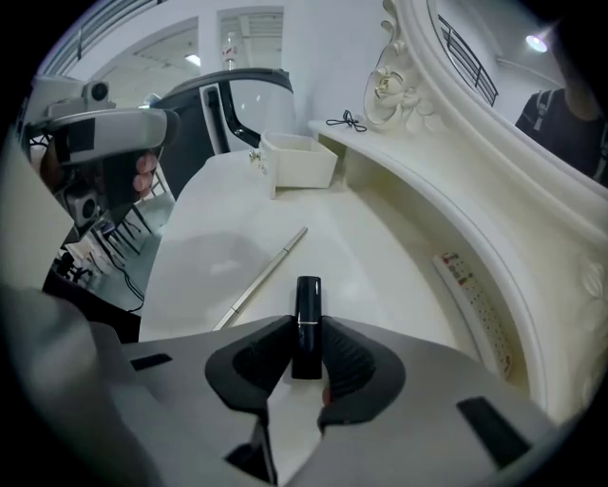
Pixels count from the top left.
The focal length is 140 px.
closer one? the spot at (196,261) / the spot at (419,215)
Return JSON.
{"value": "spot at (196,261)"}

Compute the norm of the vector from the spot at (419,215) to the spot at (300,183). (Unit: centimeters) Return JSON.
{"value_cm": 20.0}

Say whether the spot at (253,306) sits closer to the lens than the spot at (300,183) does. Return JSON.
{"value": true}

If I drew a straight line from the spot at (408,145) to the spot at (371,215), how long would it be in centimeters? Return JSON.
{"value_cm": 14.9}

